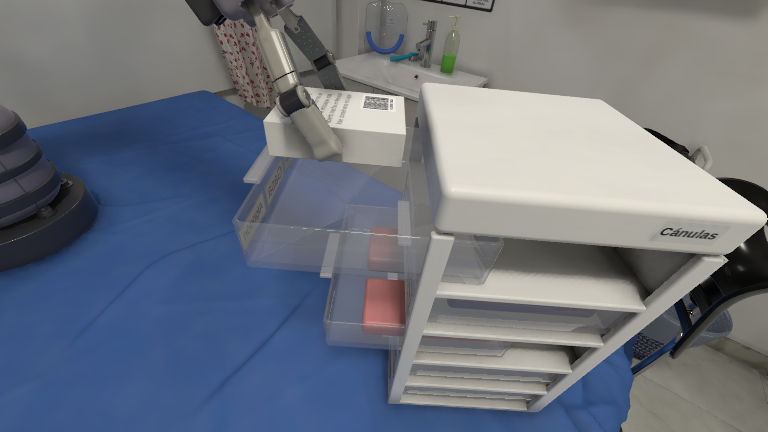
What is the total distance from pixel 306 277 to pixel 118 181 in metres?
0.473

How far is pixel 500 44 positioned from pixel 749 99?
814mm

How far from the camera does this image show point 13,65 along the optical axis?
0.739 meters

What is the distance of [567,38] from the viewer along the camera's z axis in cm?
113.1

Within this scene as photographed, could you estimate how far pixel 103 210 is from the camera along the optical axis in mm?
543

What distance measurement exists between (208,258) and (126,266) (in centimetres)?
11.5

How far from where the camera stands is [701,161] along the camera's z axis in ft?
3.546

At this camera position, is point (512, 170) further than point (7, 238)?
No

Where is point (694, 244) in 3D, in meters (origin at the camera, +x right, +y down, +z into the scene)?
(0.174, 0.016, 0.169)

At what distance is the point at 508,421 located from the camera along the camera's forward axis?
1.133 feet

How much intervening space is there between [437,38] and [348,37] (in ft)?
1.423

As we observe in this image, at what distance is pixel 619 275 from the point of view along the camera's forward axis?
0.763 feet

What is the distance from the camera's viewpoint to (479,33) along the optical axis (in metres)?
1.294

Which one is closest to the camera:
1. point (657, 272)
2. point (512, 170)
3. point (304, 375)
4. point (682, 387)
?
point (512, 170)

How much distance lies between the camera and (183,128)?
79.6cm

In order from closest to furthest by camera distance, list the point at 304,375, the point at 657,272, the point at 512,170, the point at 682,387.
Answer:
the point at 512,170 < the point at 657,272 < the point at 304,375 < the point at 682,387

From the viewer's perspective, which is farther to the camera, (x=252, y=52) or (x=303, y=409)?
(x=252, y=52)

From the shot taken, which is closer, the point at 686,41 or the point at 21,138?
the point at 21,138

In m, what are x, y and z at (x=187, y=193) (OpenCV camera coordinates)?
(-0.393, -0.045, 0.603)

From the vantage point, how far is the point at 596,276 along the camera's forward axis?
23.0cm

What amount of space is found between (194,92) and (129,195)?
0.569 m

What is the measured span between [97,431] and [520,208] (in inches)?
17.84

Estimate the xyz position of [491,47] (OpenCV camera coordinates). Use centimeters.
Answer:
(46.2, -72.4, 129.3)
